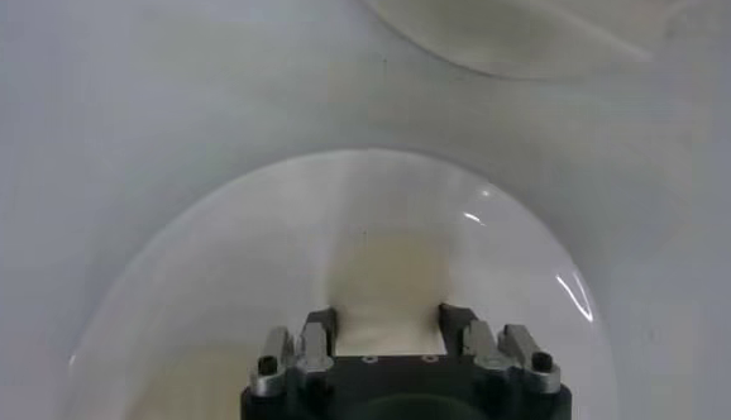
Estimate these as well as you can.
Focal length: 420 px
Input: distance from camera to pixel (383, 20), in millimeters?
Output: 265
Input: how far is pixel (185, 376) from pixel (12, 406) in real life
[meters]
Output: 0.084
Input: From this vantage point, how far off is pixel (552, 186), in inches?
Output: 11.2
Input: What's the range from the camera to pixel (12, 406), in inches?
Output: 8.2
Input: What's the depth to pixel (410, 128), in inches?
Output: 10.4
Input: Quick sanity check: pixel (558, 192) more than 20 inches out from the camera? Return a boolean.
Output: False
